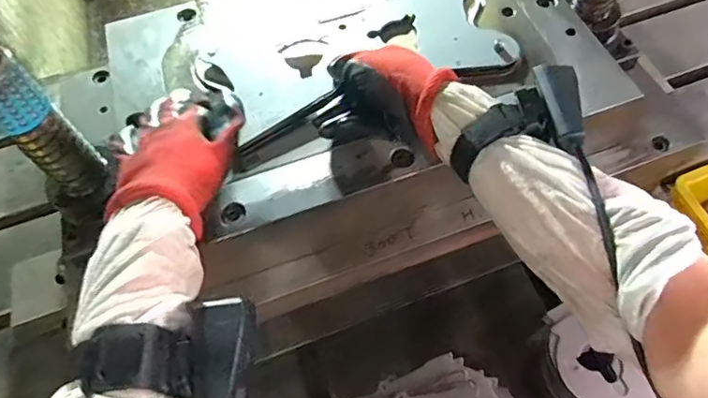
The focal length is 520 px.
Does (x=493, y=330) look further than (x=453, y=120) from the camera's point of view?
Yes

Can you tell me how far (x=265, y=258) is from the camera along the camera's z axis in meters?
0.496

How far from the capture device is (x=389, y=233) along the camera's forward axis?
51.0 centimetres

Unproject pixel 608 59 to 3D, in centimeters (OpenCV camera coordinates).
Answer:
(25.1, -13.8, 49.0)

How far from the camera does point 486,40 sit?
0.501 m

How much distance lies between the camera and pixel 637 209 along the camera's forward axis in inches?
11.82

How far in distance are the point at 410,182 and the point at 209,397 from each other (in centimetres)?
25.9

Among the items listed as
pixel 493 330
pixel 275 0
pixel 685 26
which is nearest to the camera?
pixel 275 0

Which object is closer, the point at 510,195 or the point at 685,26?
the point at 510,195

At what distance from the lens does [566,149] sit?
1.106 ft

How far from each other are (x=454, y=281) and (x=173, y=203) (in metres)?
0.383

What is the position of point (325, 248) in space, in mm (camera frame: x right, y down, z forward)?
(-26, 47, 509)

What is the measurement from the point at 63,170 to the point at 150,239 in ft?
0.658

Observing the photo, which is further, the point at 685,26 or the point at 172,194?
the point at 685,26

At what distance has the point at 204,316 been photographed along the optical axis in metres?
0.329

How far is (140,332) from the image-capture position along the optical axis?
12.19 inches

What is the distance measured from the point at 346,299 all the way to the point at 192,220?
0.323 m

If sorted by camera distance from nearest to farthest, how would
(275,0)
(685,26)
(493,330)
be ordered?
1. (275,0)
2. (493,330)
3. (685,26)

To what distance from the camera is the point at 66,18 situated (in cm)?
121.0

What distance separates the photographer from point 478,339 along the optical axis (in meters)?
0.636

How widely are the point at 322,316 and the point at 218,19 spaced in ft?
1.183

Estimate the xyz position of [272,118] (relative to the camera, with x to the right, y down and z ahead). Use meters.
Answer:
(-0.073, -0.074, 0.484)

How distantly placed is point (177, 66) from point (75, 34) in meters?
0.864
